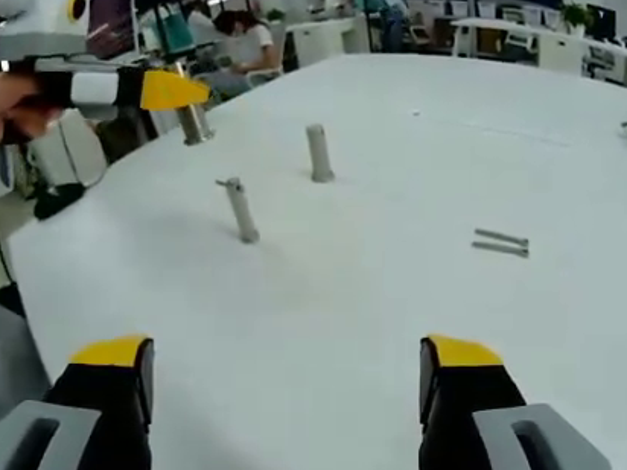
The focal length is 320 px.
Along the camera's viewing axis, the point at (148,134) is 86.3 centimetres out.
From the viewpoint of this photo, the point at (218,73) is 198.9 centimetres away.
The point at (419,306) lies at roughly 21.8 centimetres from the camera.
